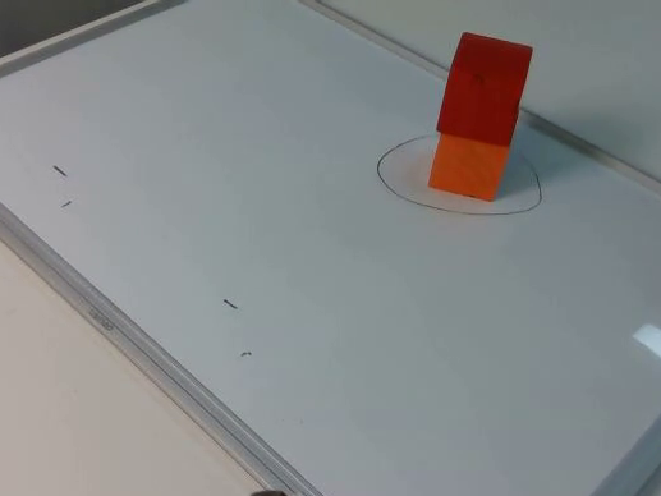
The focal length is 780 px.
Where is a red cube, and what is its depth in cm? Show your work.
Pixel: (485, 85)
Edges: (473, 139), (495, 40)
Size in the image = sqrt((495 - 473)**2 + (139 - 40)**2) = 101 px
Actual size ~ 6.7 cm
Distance from the camera = focal length * actual size / size in the image = 780 * 6.7 / 101 = 51.7 cm
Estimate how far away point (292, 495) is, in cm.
42.3
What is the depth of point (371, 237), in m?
0.556
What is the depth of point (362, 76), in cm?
69.0
